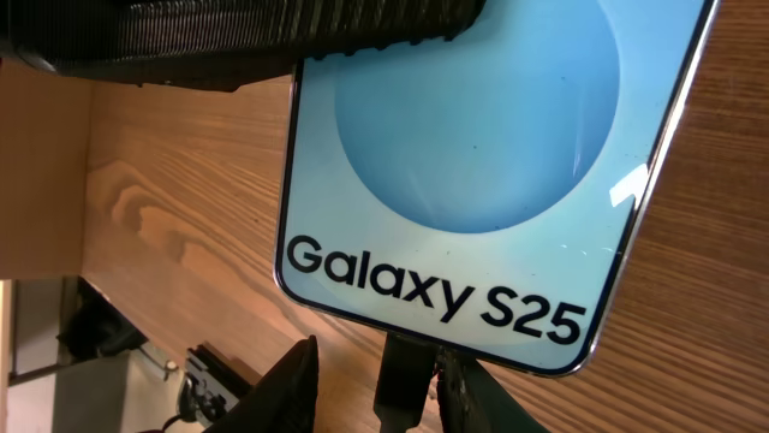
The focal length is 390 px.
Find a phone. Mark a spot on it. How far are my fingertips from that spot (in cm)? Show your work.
Where the fingertips would meet: pixel (379, 358), depth ≈ 9.5 cm
Phone: pixel (478, 143), depth ≈ 7.4 cm
Ahead = object depth - fingertip depth = 7.4 - 9.5 = -2.1 cm
Right of the fingertips ≈ 1.9 cm
Down from the fingertips ≈ -4.8 cm
Total distance = √(ahead² + right² + down²) = √((-2.1)² + 1.9² + (-4.8)²) = 5.6 cm
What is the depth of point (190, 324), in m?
0.504
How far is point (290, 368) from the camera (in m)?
0.075
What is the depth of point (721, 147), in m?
0.201
